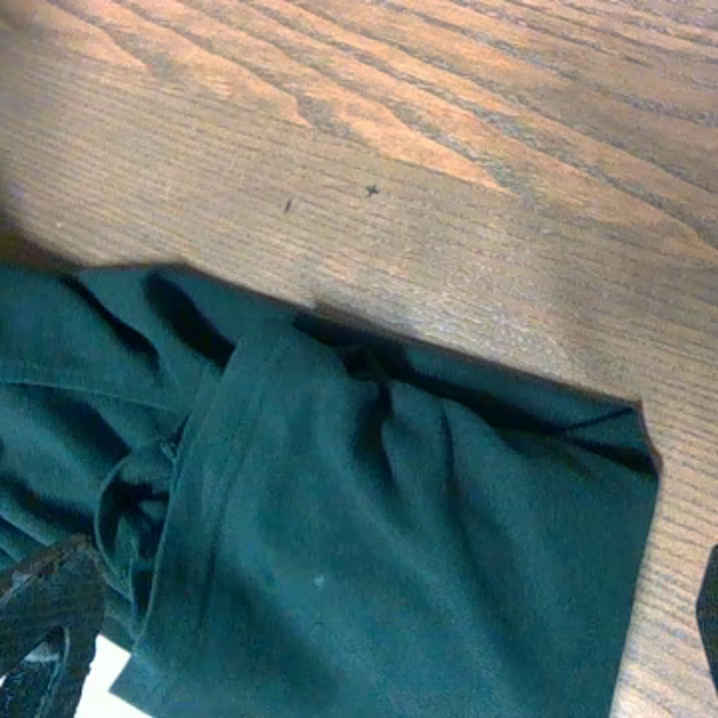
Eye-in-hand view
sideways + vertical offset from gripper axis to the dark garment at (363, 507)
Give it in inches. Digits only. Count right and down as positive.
[-0.6, 3.1]

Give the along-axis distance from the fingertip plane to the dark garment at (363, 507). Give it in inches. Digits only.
4.9

